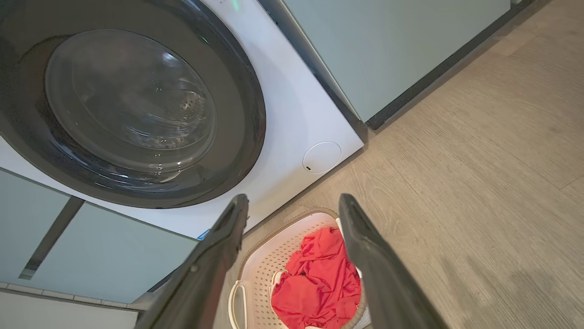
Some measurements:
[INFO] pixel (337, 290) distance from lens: 44.8 cm
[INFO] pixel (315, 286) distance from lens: 47.0 cm
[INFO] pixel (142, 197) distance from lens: 55.0 cm
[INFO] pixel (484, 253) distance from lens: 37.6 cm
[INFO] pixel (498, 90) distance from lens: 49.9 cm
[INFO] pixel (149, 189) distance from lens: 55.0 cm
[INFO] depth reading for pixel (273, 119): 51.1 cm
